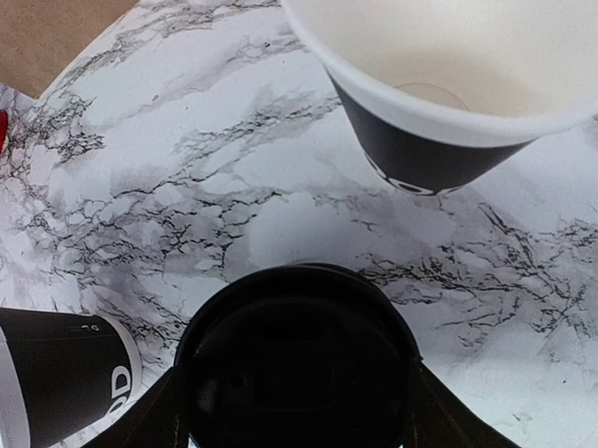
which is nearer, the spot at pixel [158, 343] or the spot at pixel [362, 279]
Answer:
spot at pixel [362, 279]
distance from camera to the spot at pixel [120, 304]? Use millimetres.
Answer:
189
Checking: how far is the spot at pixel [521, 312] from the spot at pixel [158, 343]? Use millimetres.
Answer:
204
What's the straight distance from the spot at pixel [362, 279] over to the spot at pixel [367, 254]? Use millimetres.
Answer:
13
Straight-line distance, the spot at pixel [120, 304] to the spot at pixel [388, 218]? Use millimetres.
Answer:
175
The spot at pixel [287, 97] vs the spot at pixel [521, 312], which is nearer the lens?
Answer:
spot at pixel [521, 312]
